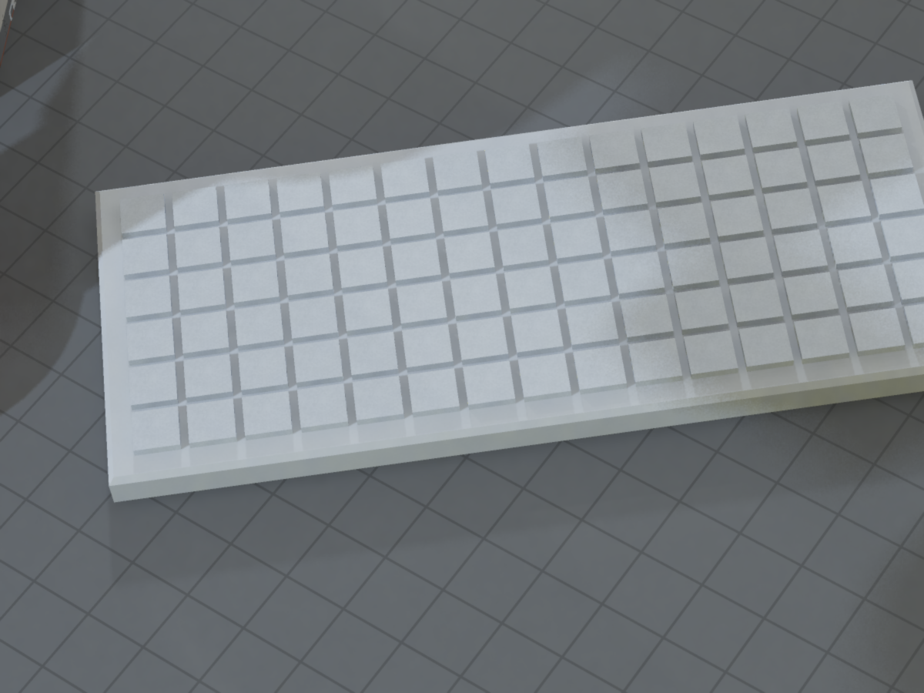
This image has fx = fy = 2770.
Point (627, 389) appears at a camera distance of 937 millimetres.
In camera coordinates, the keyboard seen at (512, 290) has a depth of 962 millimetres.
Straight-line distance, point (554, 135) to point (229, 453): 174 millimetres.
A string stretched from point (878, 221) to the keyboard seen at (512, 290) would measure 131 millimetres.
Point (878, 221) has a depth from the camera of 972 millimetres.
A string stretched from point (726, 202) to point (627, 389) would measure 85 millimetres.
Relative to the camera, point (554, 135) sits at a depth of 1006 millimetres.
